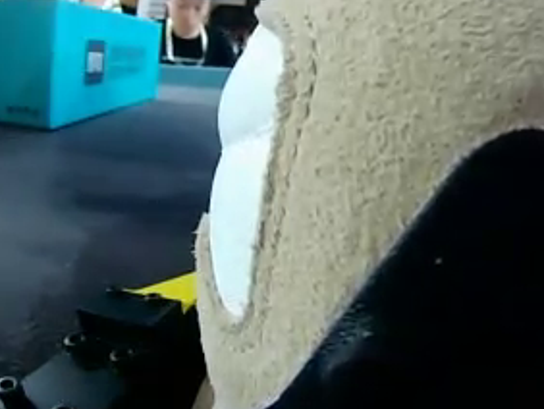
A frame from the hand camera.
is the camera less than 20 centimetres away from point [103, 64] no
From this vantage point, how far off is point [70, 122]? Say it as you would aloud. forty-four centimetres
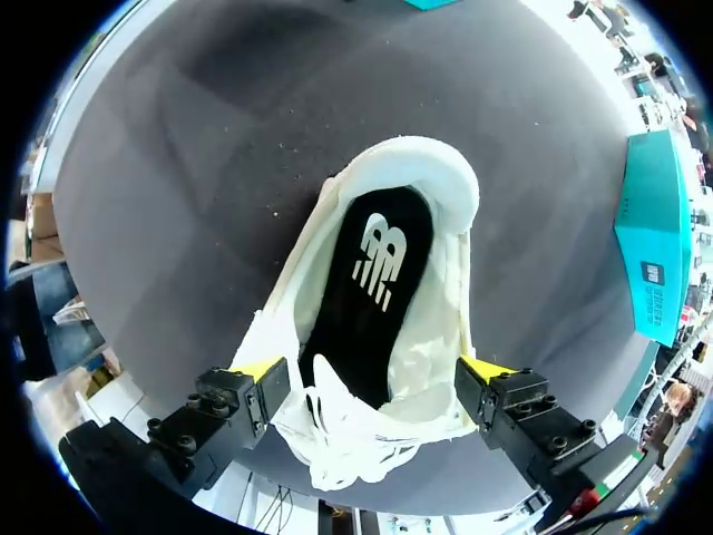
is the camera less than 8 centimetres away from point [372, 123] no
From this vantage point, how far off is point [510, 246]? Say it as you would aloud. twenty centimetres
